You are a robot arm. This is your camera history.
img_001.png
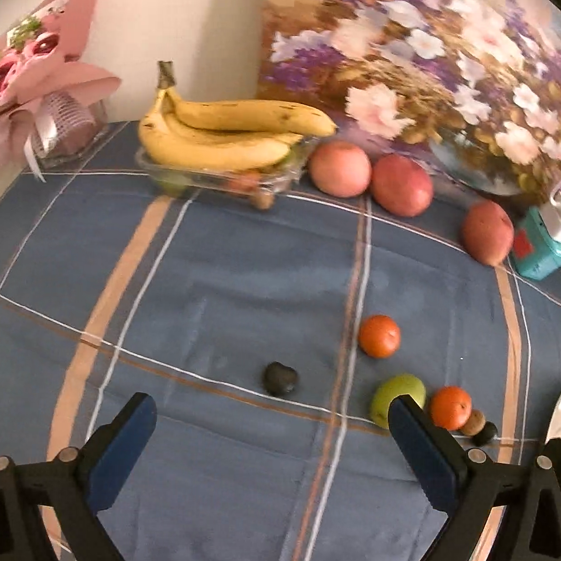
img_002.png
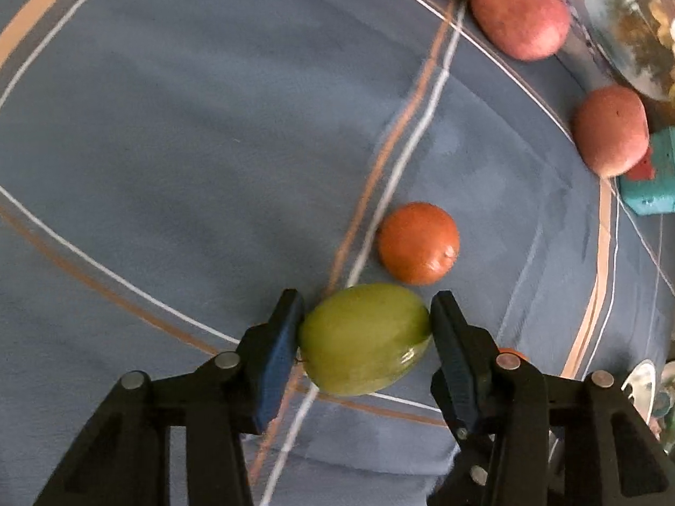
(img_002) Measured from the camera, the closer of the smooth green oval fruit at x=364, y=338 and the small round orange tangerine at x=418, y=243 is the smooth green oval fruit.
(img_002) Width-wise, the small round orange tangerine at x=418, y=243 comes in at 1.4 in.
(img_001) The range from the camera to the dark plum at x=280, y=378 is 8.2 in.
